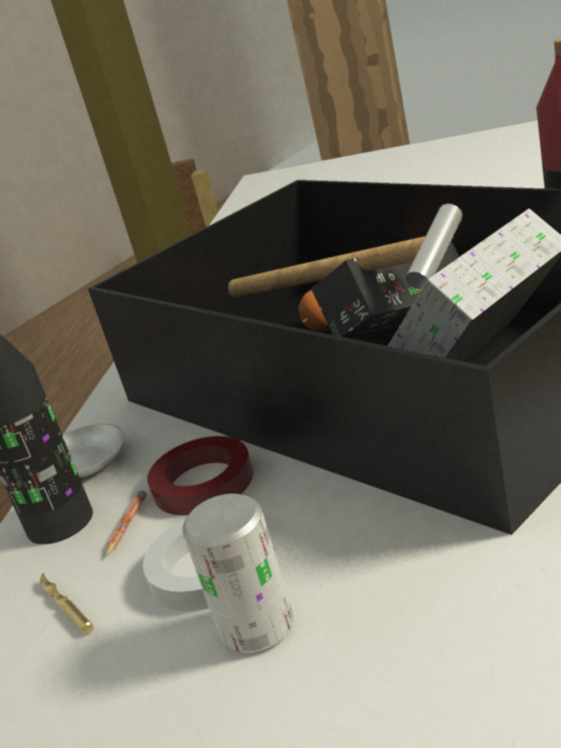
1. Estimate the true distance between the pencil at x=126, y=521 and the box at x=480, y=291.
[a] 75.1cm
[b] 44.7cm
b
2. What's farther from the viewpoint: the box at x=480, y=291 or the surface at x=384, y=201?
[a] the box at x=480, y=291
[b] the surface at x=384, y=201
b
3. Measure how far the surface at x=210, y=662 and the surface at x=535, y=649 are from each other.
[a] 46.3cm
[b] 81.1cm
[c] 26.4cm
c
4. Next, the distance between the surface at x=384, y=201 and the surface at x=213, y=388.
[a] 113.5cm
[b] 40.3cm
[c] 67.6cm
b
